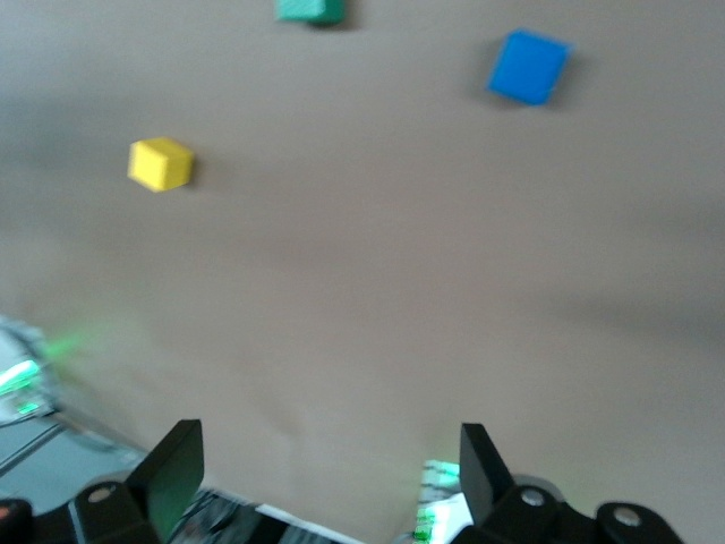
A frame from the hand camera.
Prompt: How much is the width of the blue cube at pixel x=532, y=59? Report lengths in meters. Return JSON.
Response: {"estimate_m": 0.053}

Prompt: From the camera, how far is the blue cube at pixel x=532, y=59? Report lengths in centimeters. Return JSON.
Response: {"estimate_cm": 36.9}

